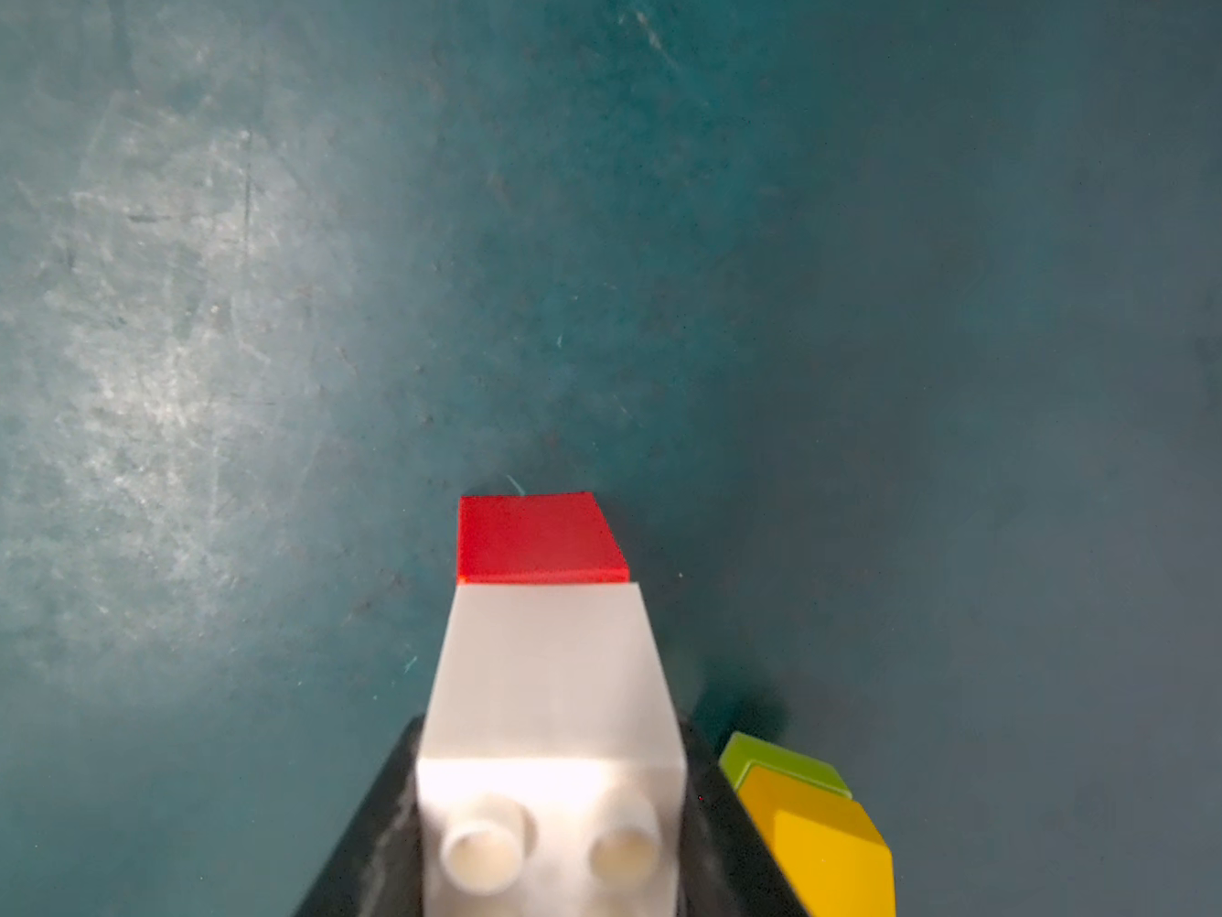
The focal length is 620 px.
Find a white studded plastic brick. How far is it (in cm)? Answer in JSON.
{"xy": [552, 747], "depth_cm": 7.4}
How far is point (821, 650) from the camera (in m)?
0.173
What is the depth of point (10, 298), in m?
0.128
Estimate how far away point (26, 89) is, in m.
0.122
